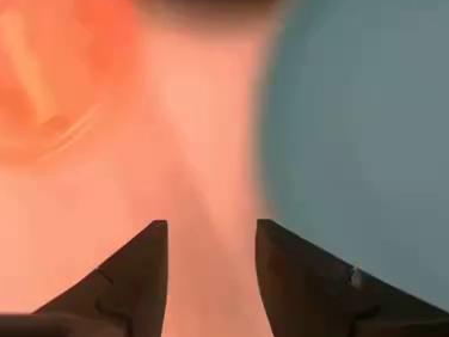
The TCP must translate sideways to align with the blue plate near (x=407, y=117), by 11.5 centimeters right.
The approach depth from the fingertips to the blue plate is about 10.6 centimeters.
